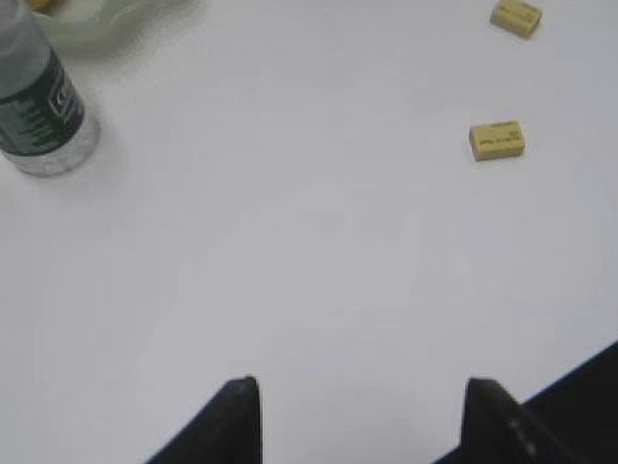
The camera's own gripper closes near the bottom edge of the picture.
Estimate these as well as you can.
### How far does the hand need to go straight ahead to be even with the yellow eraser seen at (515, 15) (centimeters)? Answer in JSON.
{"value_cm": 40.1}

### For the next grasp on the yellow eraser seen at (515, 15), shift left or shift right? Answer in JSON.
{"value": "right"}

